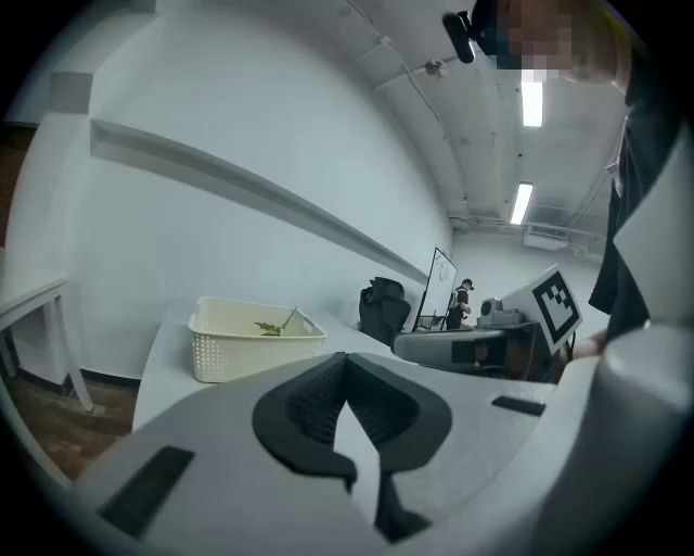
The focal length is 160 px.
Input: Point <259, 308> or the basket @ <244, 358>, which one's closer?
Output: the basket @ <244, 358>
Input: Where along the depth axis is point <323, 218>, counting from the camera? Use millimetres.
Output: approx. 1292mm
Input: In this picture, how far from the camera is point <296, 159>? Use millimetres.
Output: approx. 888mm
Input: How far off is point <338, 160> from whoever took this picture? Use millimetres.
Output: approx. 1120mm
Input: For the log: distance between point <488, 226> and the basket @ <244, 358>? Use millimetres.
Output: approx. 5256mm
